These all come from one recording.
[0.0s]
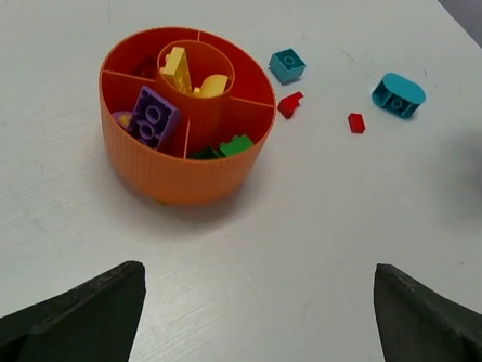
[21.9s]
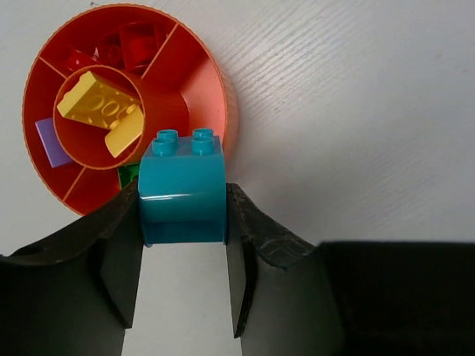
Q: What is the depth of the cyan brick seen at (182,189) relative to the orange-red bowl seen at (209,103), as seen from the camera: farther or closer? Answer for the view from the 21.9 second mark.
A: closer
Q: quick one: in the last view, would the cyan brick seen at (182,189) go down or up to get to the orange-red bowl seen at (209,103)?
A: up
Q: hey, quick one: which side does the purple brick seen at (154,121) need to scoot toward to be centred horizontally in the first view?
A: right
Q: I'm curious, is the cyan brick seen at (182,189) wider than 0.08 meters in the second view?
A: no
